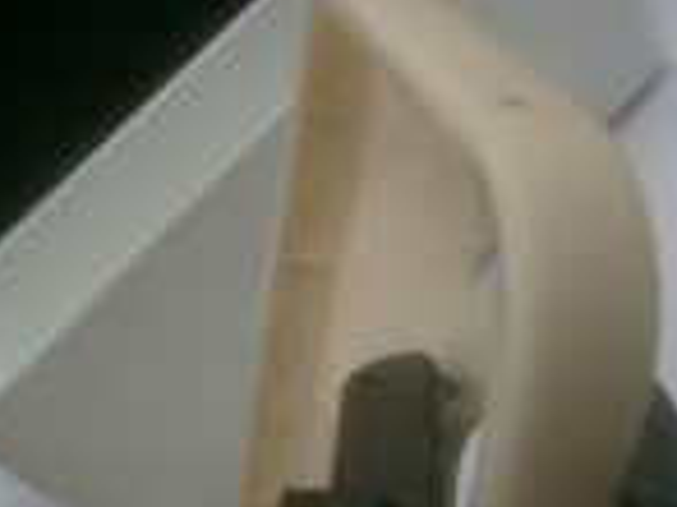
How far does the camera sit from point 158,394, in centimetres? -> 30.6 cm
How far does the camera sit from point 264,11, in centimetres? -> 39.0 cm
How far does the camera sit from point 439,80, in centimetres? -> 8.9 cm
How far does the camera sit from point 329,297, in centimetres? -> 21.4 cm
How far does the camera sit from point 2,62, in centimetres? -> 97.5 cm
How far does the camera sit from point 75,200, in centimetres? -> 37.1 cm
